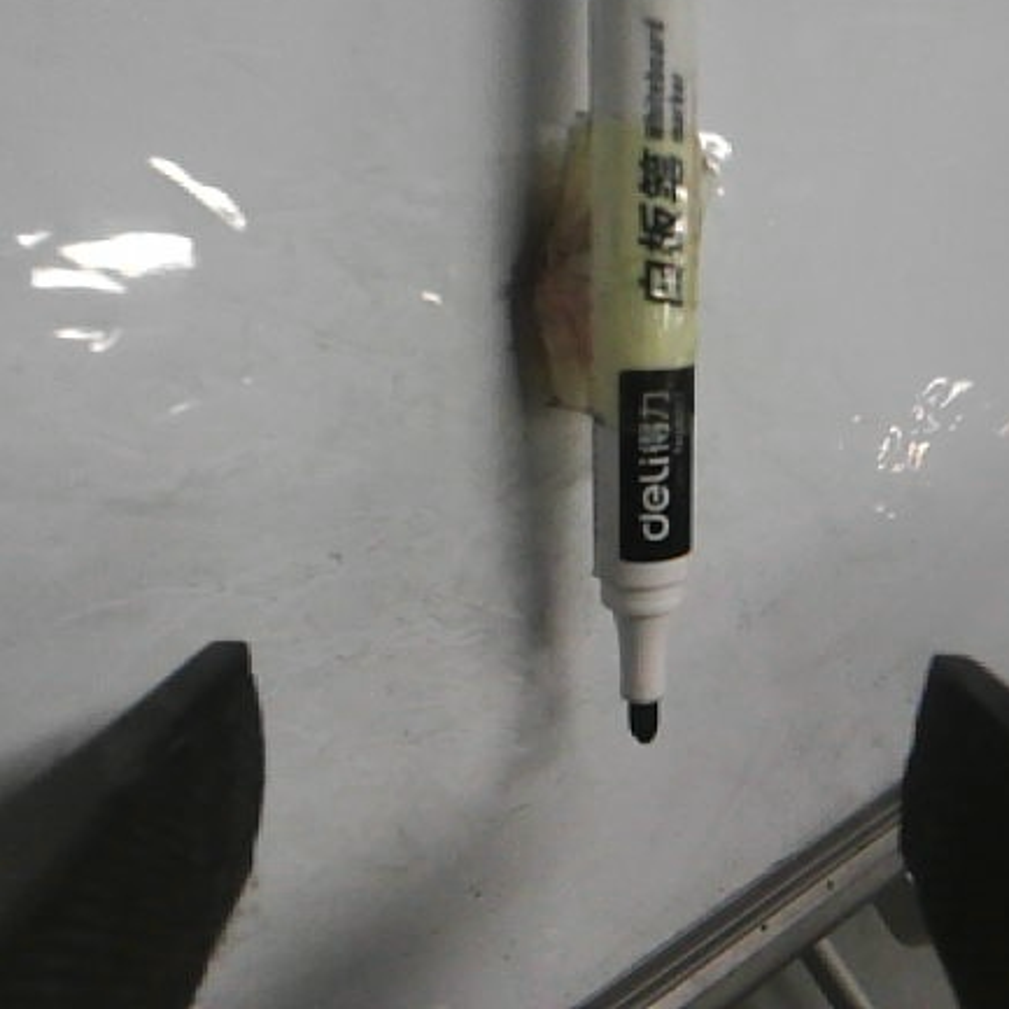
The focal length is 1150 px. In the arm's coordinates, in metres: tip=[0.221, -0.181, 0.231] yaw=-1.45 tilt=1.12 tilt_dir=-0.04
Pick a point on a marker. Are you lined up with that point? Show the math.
Marker: pixel (644, 43)
Where the gripper would land if lowered vertically: (405, 959)
Error right in the image ~ -0.006 m (measured in the arm's xy plane; from this camera angle, the point appears right of the landing spot)
Error up in the image ~ 0.077 m
Image right, in the arm's axes = (cos(yaw), sin(yaw)) = (cos(-1.45), sin(-1.45)) = (0.121, -0.993)
Image up, in the arm's axes = (-sin(yaw), cos(yaw)) = (0.993, 0.121)
Move = error right * image right + error up * image up = -0.006 * (0.121, -0.993) + 0.077 * (0.993, 0.121) = (0.076, 0.015) m
Goal = tip + move = (0.221, -0.181) + (0.076, 0.015) = (0.297, -0.166) m
Length of the move = sqrt(0.076**2 + 0.015**2) = 0.077 m
Lined up (within 0.02 m)? 0.077 >= 0.02, so no
